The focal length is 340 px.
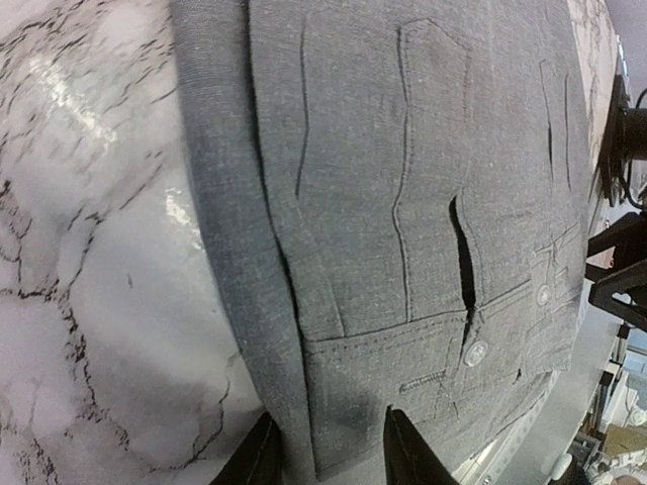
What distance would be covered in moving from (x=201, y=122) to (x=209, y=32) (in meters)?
0.022

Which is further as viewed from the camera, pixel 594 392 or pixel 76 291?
pixel 594 392

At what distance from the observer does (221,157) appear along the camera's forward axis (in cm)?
7.1

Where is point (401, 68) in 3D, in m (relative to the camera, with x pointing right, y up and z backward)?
(0.021, 0.053, -0.089)

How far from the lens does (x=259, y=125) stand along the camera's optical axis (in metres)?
0.072

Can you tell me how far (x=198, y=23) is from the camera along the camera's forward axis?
63 mm

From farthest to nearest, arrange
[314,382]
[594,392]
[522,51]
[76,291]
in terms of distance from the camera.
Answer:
1. [594,392]
2. [522,51]
3. [314,382]
4. [76,291]

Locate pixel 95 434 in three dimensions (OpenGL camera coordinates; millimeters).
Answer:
(-61, -49, -66)

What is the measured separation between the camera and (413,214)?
9.9 centimetres

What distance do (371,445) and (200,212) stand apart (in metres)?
0.092

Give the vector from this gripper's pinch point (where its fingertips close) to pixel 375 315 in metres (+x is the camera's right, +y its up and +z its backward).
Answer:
(0.012, 0.035, 0.000)

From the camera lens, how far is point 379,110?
8.8 cm

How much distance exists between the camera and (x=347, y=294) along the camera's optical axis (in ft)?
0.290

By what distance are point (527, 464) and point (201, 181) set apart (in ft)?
1.369

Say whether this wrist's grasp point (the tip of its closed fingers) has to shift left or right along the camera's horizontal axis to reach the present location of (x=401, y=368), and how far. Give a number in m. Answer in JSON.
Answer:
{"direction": "right", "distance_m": 0.022}

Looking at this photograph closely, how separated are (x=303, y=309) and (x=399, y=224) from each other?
3.7cm

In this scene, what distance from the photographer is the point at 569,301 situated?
0.632 feet

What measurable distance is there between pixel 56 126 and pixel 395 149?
0.282 ft

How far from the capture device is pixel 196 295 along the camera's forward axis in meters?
0.077

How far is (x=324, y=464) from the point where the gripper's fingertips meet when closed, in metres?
0.017

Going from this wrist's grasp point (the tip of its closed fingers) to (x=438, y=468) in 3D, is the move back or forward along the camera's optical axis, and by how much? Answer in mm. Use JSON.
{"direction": "back", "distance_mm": 33}

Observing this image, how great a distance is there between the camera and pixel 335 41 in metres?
0.078

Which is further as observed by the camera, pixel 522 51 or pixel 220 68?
pixel 522 51

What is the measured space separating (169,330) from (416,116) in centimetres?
8.9

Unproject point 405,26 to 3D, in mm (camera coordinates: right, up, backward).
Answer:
(23, 68, -87)

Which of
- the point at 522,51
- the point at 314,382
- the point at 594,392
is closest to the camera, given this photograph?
the point at 314,382
